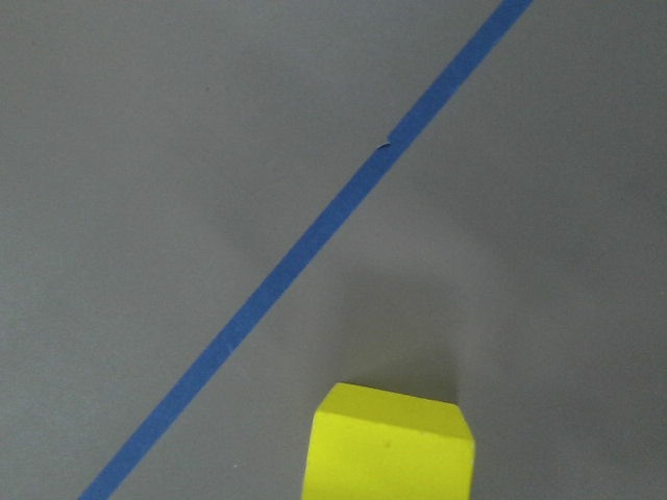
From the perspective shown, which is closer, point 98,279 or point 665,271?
point 665,271

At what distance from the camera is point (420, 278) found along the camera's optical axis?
0.201 metres

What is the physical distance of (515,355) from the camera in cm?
19.5

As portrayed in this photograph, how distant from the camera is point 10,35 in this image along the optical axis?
23.3cm

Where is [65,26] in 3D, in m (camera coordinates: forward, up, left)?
(0.230, 0.108, 0.128)

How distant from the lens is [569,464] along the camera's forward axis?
0.621 feet

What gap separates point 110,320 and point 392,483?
5.60 inches

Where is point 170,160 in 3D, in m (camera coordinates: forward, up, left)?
(0.218, 0.041, 0.074)

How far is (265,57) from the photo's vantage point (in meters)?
0.217

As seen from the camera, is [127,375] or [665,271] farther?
[127,375]

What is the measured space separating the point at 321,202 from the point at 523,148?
8.7 centimetres

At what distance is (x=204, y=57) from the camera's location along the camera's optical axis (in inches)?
8.66

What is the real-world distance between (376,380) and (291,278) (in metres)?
0.056

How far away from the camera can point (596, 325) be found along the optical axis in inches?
7.55

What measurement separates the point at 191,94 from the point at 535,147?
15.2cm

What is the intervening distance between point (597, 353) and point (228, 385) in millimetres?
151

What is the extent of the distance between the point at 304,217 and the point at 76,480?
0.154 m

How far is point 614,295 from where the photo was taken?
0.192 m

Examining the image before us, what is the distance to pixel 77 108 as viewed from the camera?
22.6 cm

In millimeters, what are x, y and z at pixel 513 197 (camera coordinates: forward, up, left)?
(199, 23, -74)
